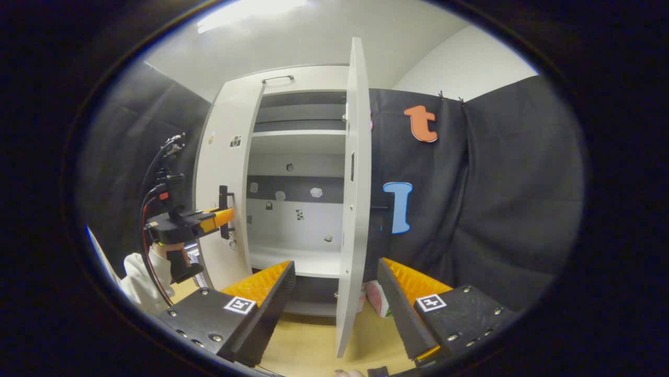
Which of the point at <359, 180> and the point at <219, 130> is the camera farther from?
=> point at <219, 130>
I'd like the distance from the camera to the point at <214, 266>. Measure in mm. Roughly is fine. Digits only.
=> 375
Tell me how far into the scene the point at <310, 164> sits, measured from the camera. Measure in mm. Roughly is fine. Digits only.
=> 725
Where along the depth axis is the point at <269, 198>, counting from the camera, in mm? Roughly is fine. Digits only.
=> 730
Which is the far one, the point at <356, 123> or the point at <249, 209>?
=> point at <249, 209>
Give me the direct distance from the point at <356, 123> to the point at <214, 266>. Measure in mm. Roughly is fine. Digits only.
=> 573
